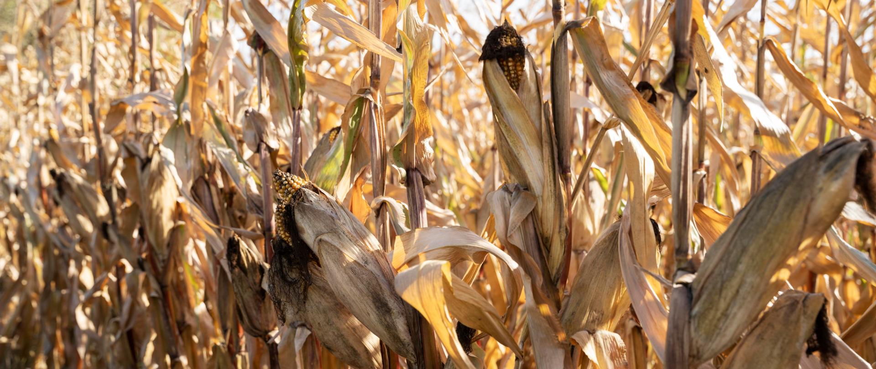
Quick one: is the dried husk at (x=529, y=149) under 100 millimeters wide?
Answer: yes
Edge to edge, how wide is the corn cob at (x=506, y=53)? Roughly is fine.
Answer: around 47 millimeters
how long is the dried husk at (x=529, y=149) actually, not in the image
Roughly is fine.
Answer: around 262 millimeters
